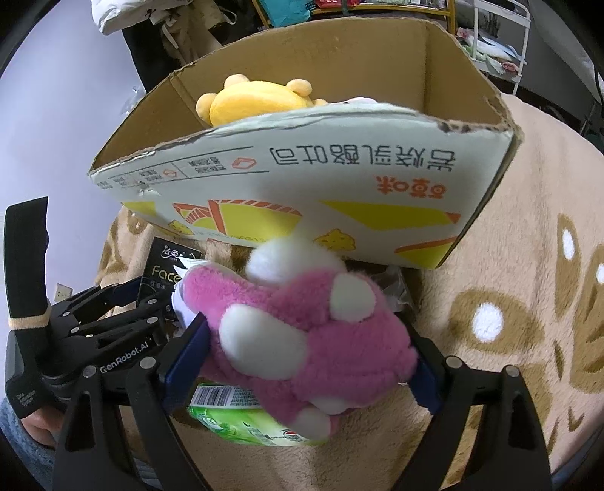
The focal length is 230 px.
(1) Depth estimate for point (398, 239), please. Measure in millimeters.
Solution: 107
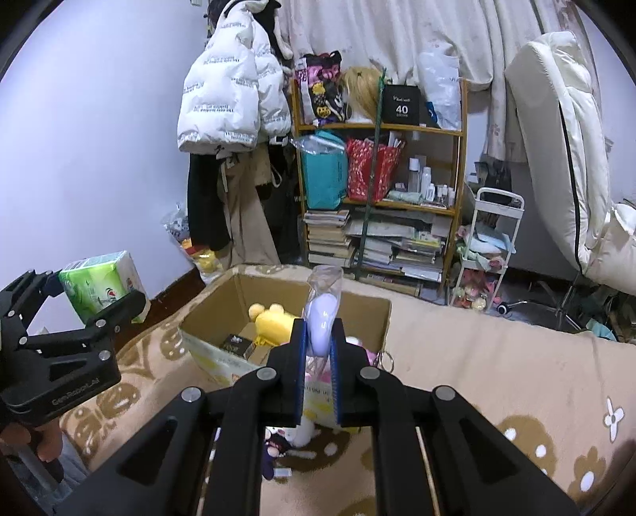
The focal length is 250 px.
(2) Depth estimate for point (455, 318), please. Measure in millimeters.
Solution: 414
